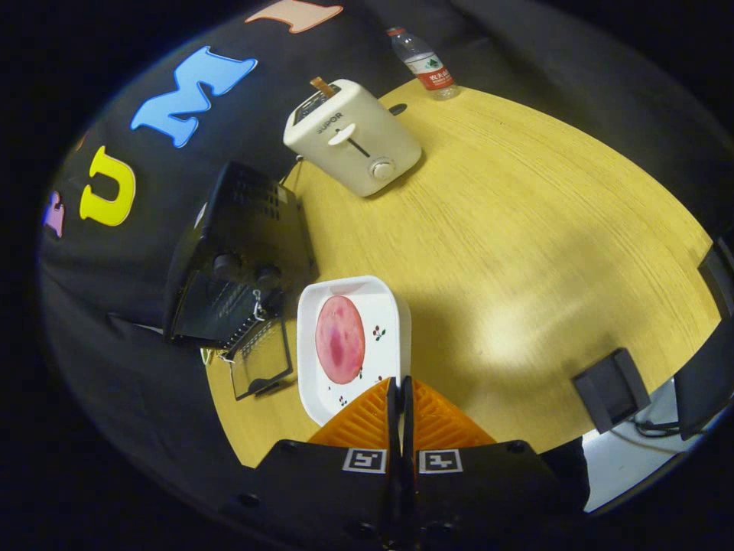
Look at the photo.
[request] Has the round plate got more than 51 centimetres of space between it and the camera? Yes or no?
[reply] I don't see a round plate.
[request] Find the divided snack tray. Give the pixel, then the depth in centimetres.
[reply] I can't spot any divided snack tray.
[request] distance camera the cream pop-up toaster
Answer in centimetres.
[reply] Its depth is about 26 centimetres.
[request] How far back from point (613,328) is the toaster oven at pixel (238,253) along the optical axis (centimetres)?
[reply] That's about 17 centimetres.
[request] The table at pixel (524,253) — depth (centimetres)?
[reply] It's roughly 19 centimetres from the lens.
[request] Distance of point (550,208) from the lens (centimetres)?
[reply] Maybe 18 centimetres.
